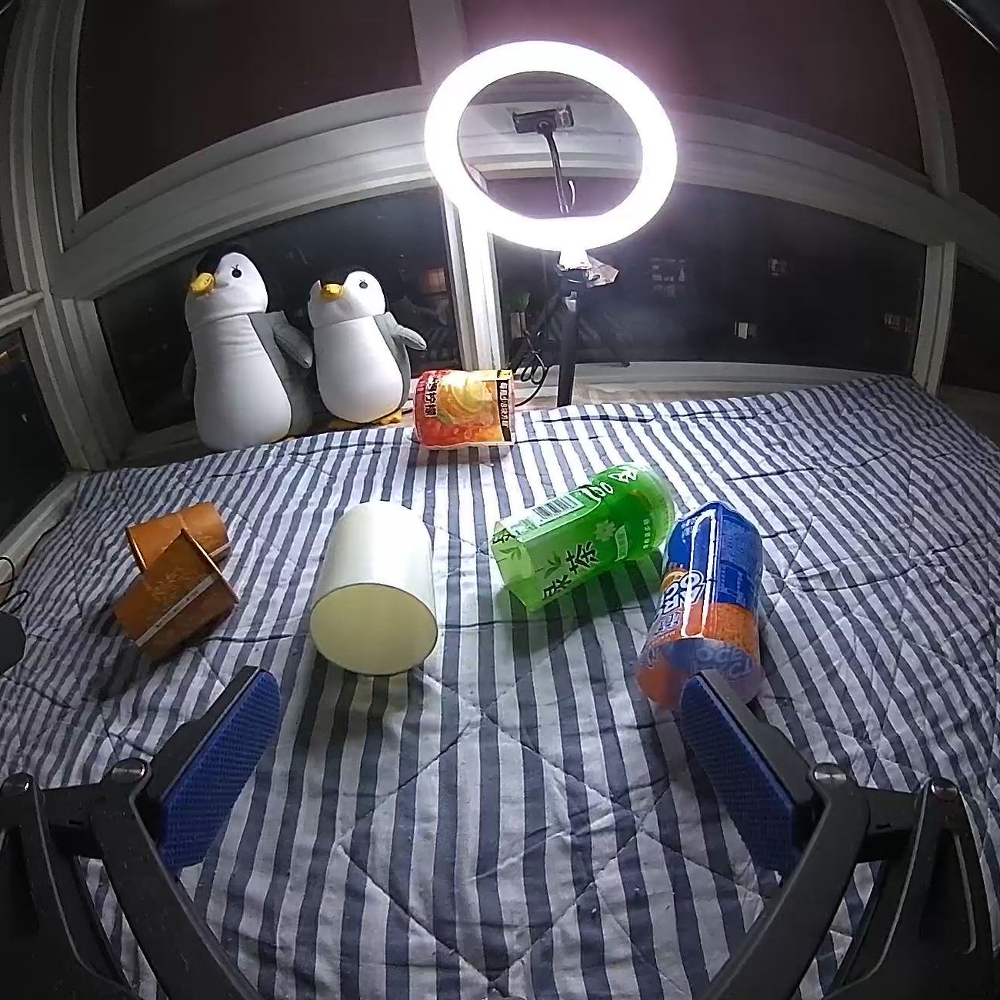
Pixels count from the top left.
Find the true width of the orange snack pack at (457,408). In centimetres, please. 9.9 centimetres
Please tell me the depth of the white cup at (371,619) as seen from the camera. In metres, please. The camera is 0.255 metres from the white cup at (371,619).
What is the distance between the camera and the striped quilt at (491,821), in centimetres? Its depth is about 19.9 centimetres.
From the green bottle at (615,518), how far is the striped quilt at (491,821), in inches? It's about 7.7 inches.
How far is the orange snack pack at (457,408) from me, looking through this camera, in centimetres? I'd say 45.6 centimetres.
